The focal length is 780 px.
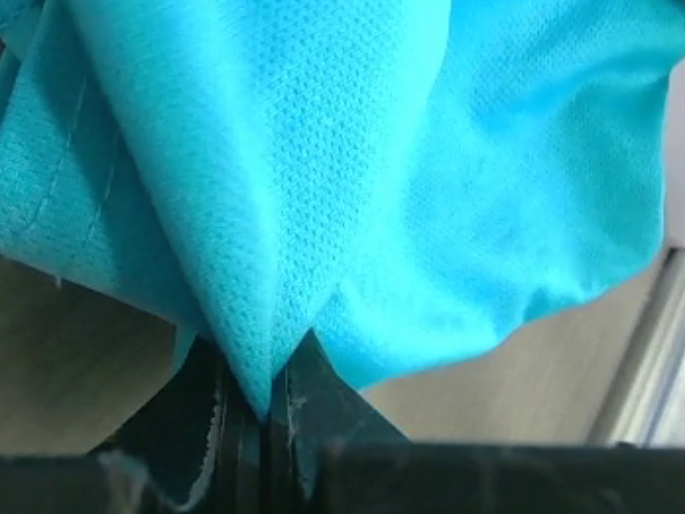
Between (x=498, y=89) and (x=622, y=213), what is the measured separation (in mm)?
67

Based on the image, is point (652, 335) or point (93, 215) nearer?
point (93, 215)

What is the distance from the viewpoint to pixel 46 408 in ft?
0.583

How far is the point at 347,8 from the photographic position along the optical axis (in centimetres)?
12.1

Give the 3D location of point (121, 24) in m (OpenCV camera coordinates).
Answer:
(-0.030, -0.031, 0.100)

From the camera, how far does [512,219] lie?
21.8 centimetres

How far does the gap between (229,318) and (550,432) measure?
383 millimetres

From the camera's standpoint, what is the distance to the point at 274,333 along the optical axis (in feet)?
0.383

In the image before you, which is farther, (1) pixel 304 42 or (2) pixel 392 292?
(2) pixel 392 292

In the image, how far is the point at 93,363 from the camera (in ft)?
0.616

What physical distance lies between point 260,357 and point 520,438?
0.337m

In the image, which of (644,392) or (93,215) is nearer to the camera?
(93,215)

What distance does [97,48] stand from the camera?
0.338 feet

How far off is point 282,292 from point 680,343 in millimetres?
636

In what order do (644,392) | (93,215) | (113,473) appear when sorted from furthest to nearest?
(644,392)
(93,215)
(113,473)

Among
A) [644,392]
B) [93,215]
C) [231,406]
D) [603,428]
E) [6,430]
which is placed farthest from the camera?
[644,392]

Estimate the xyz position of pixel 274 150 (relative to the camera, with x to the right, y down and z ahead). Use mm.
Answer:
(-10, -16, 114)

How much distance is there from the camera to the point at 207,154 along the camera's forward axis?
0.104 metres

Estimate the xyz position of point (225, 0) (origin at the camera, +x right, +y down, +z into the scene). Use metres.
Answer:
(-0.017, -0.037, 0.108)

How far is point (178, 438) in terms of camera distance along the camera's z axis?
0.265ft

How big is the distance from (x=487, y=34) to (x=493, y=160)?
34 mm

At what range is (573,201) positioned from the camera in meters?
0.233

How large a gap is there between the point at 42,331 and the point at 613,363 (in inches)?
17.44
